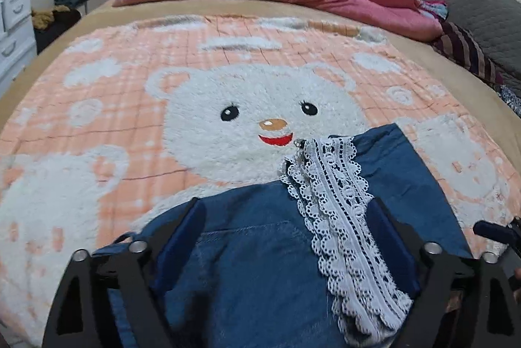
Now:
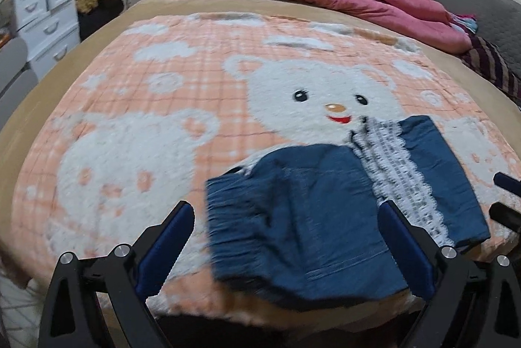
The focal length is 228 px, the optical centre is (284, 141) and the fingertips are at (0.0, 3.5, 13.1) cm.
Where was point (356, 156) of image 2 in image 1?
[292, 196]
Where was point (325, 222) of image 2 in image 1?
[237, 303]
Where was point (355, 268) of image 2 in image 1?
out of view
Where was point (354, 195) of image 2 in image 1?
[284, 257]
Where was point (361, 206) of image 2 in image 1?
[294, 271]
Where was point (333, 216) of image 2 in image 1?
[249, 293]
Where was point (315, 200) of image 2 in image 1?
[223, 275]
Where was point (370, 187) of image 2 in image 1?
[309, 242]
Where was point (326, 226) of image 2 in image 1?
[238, 308]
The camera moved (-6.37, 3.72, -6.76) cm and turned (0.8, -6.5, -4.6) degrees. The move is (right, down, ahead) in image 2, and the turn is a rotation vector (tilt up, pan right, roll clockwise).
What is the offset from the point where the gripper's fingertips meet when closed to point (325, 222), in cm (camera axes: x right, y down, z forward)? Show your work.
In image 1: (237, 303)
Lens distortion: too large to triangulate
Depth by eye: about 19.0 cm
Right of the camera: about 3.7 cm
Down from the camera: about 7.1 cm
Offset = (right, down, depth) - fingertips = (3.7, 7.1, 19.0) - (0.0, 3.5, 13.1) = (3.7, 3.6, 5.9) cm
Between the fingers? no
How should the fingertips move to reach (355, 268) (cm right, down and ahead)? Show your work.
In image 1: out of view, so can't triangulate
Depth by eye: about 16.3 cm
Right of the camera: about 6.0 cm
Down from the camera: about 10.6 cm
Offset = (right, down, depth) - fingertips = (6.0, 10.6, 16.3) - (0.0, 3.5, 13.1) = (6.0, 7.1, 3.2) cm
Between the fingers? no
